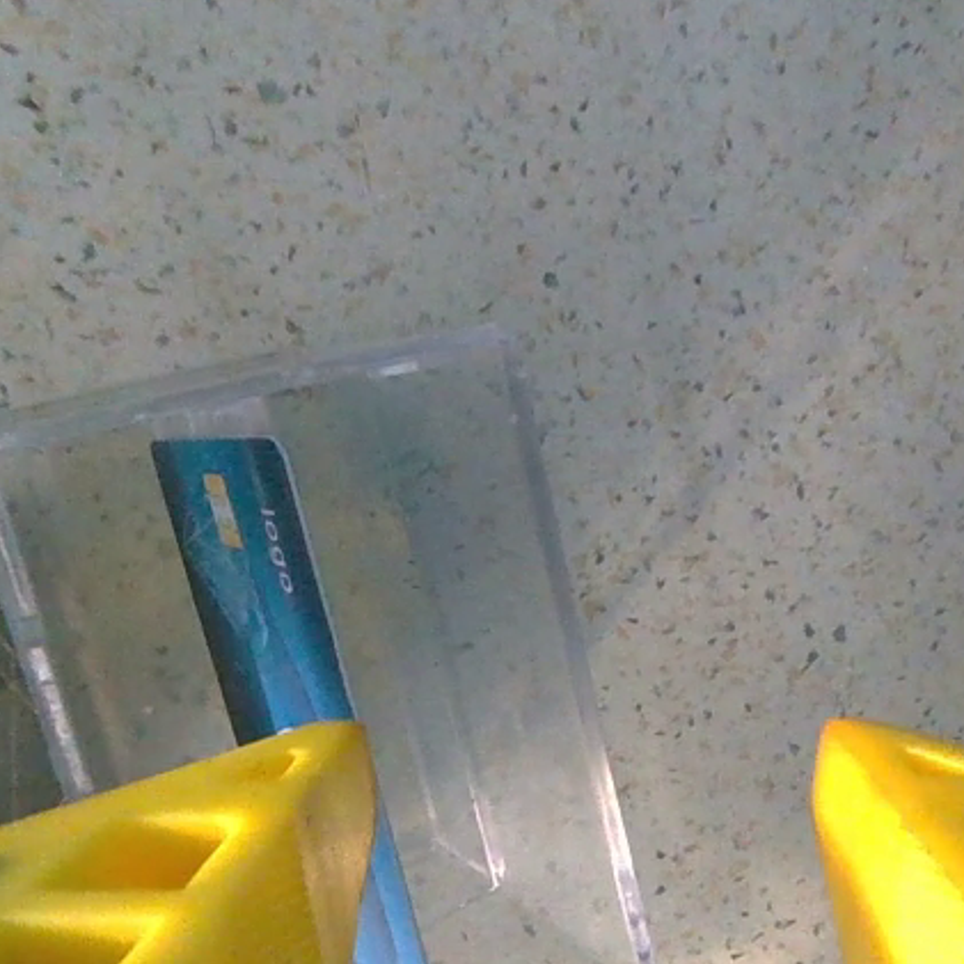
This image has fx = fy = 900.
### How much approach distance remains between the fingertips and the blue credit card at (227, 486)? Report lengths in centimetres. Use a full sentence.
The fingertips would draw even with the blue credit card at (227, 486) after a forward move of 4.1 centimetres.

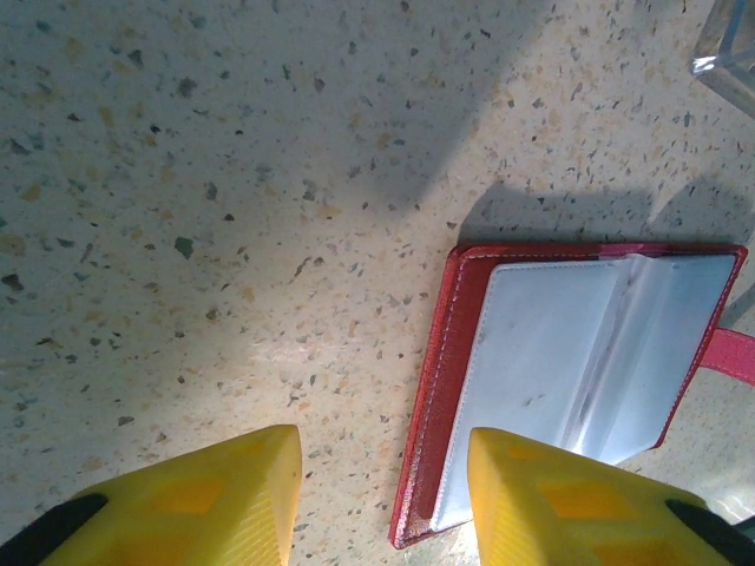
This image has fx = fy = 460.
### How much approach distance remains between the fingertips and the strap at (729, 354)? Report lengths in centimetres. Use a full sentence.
The fingertips would draw even with the strap at (729, 354) after a forward move of 11.0 centimetres.

